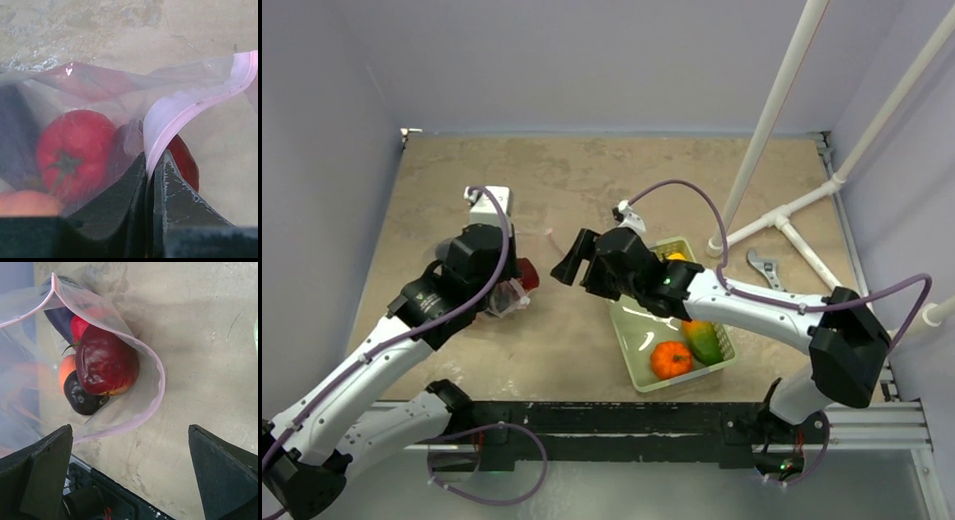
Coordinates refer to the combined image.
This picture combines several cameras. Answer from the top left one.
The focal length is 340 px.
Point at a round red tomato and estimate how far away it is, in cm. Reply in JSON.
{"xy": [72, 151], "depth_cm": 28.3}
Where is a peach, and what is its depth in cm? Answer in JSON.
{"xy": [20, 204], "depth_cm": 27.9}
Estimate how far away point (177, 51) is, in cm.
40.3
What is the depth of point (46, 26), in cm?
40.7
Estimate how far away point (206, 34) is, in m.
0.411
